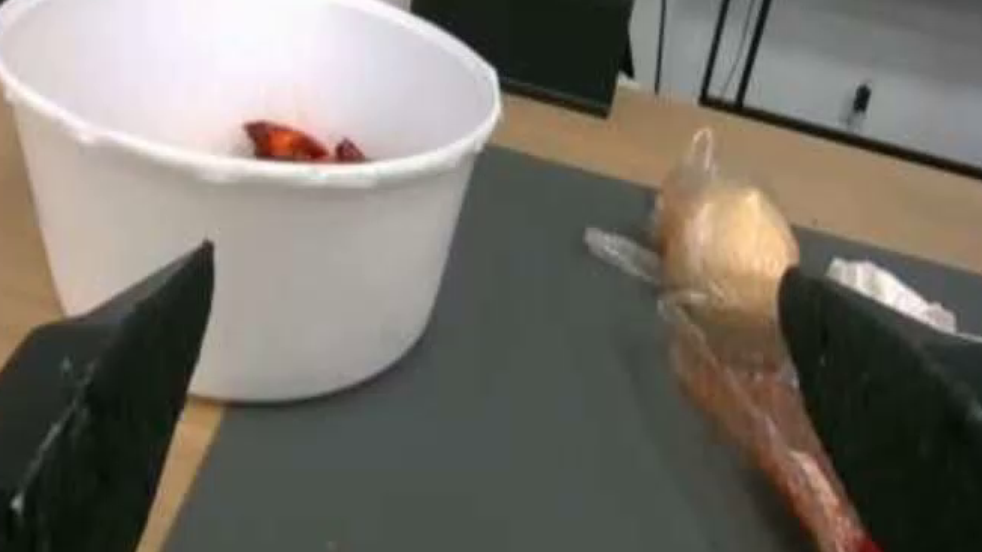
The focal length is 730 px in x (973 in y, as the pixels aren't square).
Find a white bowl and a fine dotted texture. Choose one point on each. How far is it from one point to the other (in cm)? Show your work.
White bowl: at (133, 71), depth: about 39.3 cm
Fine dotted texture: at (515, 512), depth: about 29.3 cm
Gap in the image plane: about 24.9 cm
Depth gap = 39.3 - 29.3 = 10.0 cm
Total distance = sqrt(gap in the image plane^2 + depth gap^2) = sqrt(24.9^2 + 10.0^2) = 26.8 cm
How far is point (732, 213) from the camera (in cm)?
42.4
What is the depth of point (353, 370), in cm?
32.0
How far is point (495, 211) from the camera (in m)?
0.494
